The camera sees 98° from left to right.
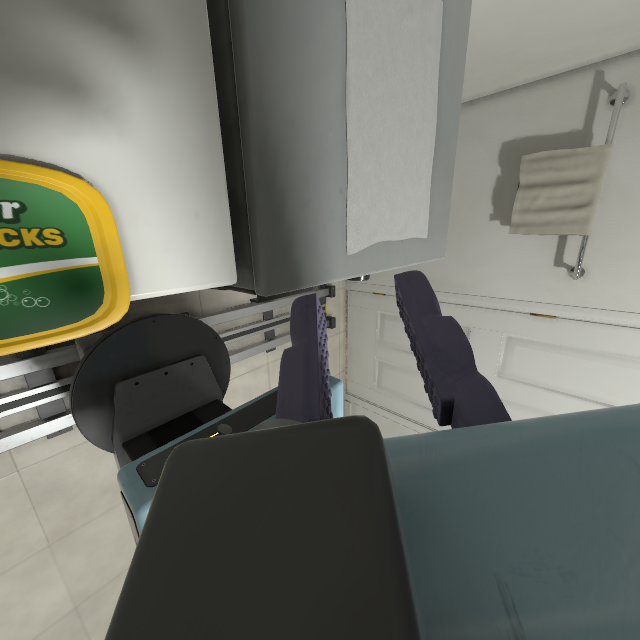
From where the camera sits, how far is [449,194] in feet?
2.233

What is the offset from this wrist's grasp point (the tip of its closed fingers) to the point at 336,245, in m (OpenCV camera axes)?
(0.022, -0.100, 0.276)

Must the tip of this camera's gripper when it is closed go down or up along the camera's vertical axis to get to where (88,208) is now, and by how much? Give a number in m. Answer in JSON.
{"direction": "up", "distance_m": 0.068}

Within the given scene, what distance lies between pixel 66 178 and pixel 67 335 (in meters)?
0.101

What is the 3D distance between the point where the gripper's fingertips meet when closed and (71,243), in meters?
0.181

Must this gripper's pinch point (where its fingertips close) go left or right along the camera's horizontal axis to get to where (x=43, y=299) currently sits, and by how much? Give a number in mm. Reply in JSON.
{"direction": "left", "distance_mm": 178}

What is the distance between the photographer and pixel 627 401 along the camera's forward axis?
108.6 cm

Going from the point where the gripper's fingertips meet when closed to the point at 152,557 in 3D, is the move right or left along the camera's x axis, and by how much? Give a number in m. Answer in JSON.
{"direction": "left", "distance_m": 0.020}

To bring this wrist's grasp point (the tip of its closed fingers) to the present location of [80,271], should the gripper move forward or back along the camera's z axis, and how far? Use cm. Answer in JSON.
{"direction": "forward", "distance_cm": 6.9}

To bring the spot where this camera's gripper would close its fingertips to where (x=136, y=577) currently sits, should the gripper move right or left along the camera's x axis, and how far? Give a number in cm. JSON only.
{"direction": "left", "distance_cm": 2.1}

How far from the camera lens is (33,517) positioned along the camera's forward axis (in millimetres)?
856

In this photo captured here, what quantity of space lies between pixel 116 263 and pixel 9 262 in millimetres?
52

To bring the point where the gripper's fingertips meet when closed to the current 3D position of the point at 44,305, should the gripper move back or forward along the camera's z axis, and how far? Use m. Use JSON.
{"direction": "forward", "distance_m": 0.059}

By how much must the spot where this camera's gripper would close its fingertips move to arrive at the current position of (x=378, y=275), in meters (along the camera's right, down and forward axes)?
(0.351, -0.262, 1.548)

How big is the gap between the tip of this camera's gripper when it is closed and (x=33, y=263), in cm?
18.7

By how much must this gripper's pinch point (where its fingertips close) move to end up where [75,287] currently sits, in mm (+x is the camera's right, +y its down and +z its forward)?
(-166, -16, 68)

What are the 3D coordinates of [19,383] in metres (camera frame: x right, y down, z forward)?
(-0.848, 0.179, 0.782)

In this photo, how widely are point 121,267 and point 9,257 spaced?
0.179 feet

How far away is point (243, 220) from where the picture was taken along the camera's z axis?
0.309 meters

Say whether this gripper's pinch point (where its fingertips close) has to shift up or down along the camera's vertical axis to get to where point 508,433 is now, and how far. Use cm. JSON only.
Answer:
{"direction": "down", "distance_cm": 2.6}
